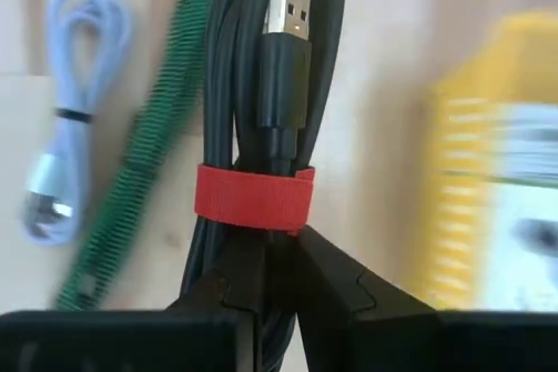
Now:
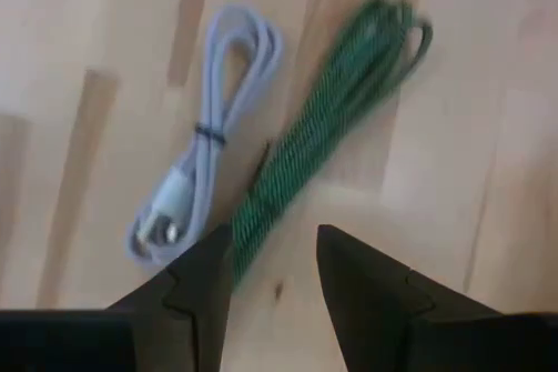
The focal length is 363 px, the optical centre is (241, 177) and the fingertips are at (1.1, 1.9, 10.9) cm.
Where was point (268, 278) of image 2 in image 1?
[157, 232]
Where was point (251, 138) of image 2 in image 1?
[117, 105]
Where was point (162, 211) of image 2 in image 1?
[43, 191]
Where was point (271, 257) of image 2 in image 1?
[156, 212]
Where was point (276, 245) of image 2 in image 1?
[157, 200]
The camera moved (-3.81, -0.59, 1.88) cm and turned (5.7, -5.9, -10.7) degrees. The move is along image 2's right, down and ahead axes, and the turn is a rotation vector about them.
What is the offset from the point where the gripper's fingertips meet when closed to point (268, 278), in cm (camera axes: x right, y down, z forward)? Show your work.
Same point in image 1: (157, 232)
Lens distortion: small
Corrected for the turn = (157, 232) rotated by (-5.7, 5.9, 10.7) degrees = (182, 255)
Shift in x = 182 − 268 = -86 px
Pixels from centre = 182 − 241 = -59 px
Depth = (focal length × move right − pixels from centre × move ahead) ÷ shift = (363 × (-3.81) − (-59) × 1.88) ÷ (-86) = (-1383.03 − (-110.92)) ÷ (-86) = -1272.11 ÷ (-86) = 14.8 cm
Right of the camera = (x − centre x) × depth ÷ focal length = (268 − 241) × 14.8 ÷ 363 = 1.1 cm
Down from the camera = (y − centre y) × depth ÷ focal length = (278 − 177) × 14.8 ÷ 363 = 4.1 cm
Offset = (right, down, depth) − fingertips = (1.1, 4.1, 14.8) − (1.1, 1.9, 10.9) = (0.0, 2.2, 3.9) cm
Between the fingers? no
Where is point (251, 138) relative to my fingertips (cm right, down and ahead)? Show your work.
Same point in image 1: (117, 105)
Lens distortion: small
Corrected for the turn = (117, 105) rotated by (-5.7, 5.9, 10.7) degrees = (170, 126)
Shift in x = 170 − 251 = -81 px
Pixels from centre = 170 − 241 = -71 px
Depth = (focal length × move right − pixels from centre × move ahead) ÷ shift = (363 × (-3.81) − (-71) × 1.88) ÷ (-81) = (-1383.03 − (-133.48)) ÷ (-81) = -1249.55 ÷ (-81) = 15.4 cm
Right of the camera = (x − centre x) × depth ÷ focal length = (251 − 241) × 15.4 ÷ 363 = 0.4 cm
Down from the camera = (y − centre y) × depth ÷ focal length = (138 − 177) × 15.4 ÷ 363 = -1.7 cm
Offset = (right, down, depth) − fingertips = (0.4, -1.7, 15.4) − (1.1, 1.9, 10.9) = (-0.7, -3.6, 4.5) cm
Between the fingers? no
